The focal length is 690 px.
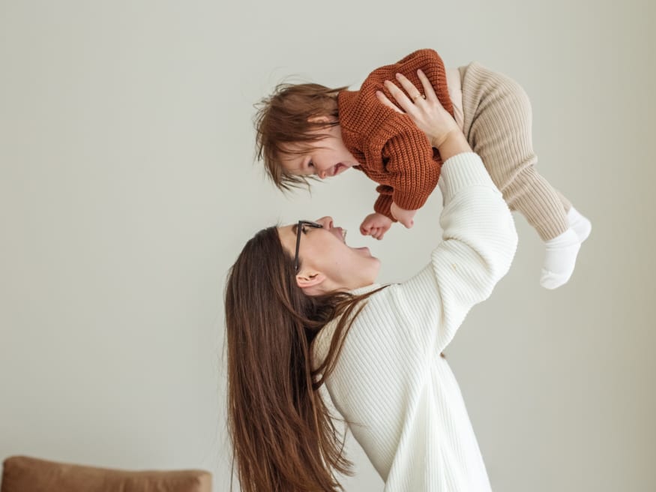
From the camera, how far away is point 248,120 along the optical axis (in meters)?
2.42

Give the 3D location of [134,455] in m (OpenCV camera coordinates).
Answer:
(-0.70, 0.76, 2.49)

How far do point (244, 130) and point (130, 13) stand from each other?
0.60 m

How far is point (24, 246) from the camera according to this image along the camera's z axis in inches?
99.1

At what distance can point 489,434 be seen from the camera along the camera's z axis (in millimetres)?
2331

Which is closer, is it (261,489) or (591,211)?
(261,489)

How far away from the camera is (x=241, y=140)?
2.43 meters

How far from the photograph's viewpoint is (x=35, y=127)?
2519mm

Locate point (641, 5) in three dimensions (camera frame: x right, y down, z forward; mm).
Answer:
(976, -748, 2160)

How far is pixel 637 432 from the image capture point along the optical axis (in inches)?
86.6

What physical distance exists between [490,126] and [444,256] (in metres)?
0.37

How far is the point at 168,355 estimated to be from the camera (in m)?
2.47

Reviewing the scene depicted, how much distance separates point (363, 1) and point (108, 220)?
1.18 meters

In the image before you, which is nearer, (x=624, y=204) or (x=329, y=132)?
(x=329, y=132)

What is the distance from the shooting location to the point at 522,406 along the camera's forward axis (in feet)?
7.58

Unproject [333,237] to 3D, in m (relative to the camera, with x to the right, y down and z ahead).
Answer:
(0.01, -0.02, 1.54)

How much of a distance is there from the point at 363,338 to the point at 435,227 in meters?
1.08

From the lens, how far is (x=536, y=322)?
7.50ft

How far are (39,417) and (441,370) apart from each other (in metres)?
1.73

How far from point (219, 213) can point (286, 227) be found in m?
0.95

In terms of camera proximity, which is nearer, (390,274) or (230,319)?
(230,319)
